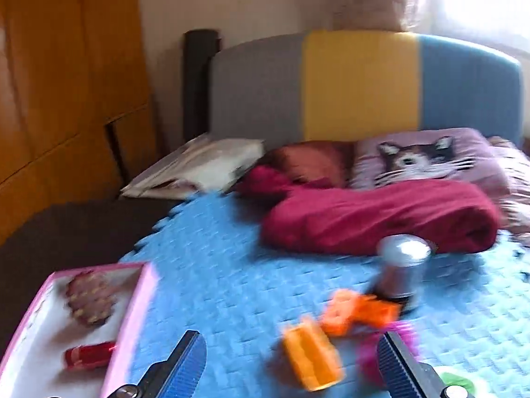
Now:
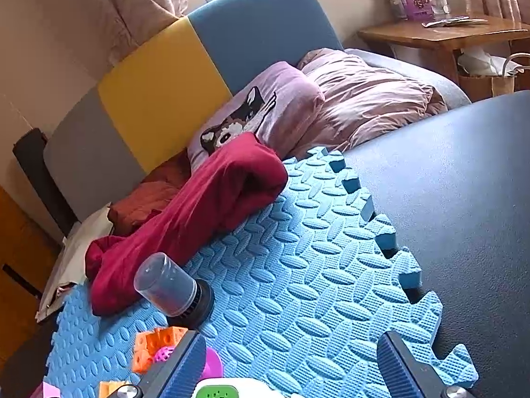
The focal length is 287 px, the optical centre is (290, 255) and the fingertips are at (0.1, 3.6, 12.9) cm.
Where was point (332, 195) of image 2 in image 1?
[514, 277]
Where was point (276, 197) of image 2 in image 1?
[478, 252]
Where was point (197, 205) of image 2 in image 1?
[436, 218]
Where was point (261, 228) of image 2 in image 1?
[461, 268]
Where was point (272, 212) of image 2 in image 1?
[470, 261]
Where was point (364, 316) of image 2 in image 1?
[522, 373]
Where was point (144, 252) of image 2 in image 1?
[352, 219]
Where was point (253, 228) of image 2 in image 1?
[454, 264]
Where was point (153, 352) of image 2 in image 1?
[356, 316]
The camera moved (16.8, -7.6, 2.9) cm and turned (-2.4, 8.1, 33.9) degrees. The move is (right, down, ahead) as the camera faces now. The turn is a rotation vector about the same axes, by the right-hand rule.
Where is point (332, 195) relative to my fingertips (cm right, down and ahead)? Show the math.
Same point in image 1: (514, 277)
Lens distortion: too large to triangulate
Depth by eye: about 29.5 cm
Right of the camera: about 4.4 cm
Down from the camera: about -6.3 cm
From the fingertips = (right, down, depth) - fingertips = (4.4, -6.3, 29.5) - (0.1, 3.6, 12.9) = (4.3, -9.9, 16.6) cm
Would the fingertips close on that exact spot? no
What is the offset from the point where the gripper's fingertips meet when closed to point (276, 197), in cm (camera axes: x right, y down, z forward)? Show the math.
Same point in image 1: (478, 252)
Lens distortion: too large to triangulate
Depth by eye: about 31.1 cm
Right of the camera: about -1.6 cm
Down from the camera: about -6.5 cm
From the fingertips = (right, down, depth) - fingertips = (-1.6, -6.5, 31.1) - (0.1, 3.6, 12.9) = (-1.7, -10.1, 18.2) cm
Would the fingertips close on that exact spot? no
